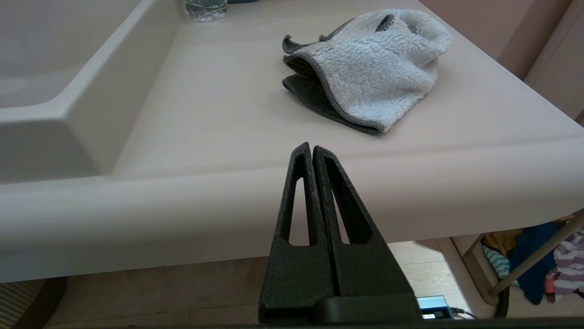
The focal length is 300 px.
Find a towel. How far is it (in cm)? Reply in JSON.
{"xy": [365, 68], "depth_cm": 23.9}
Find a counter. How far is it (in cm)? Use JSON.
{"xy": [205, 114], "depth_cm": 27.2}
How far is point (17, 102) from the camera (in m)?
0.405
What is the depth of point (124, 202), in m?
0.203
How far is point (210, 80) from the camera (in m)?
0.316
